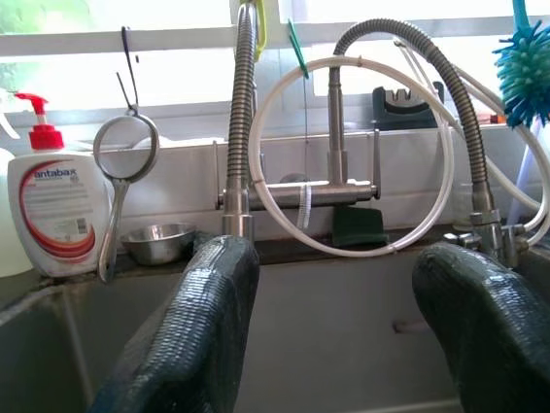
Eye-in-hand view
Could you tell me whether the small steel bowl near (160, 242) would fit into a gap 4 inches wide?

yes

Looking at this photo, what's the depth of the small steel bowl near (160, 242)? No need to be exact.

17 inches

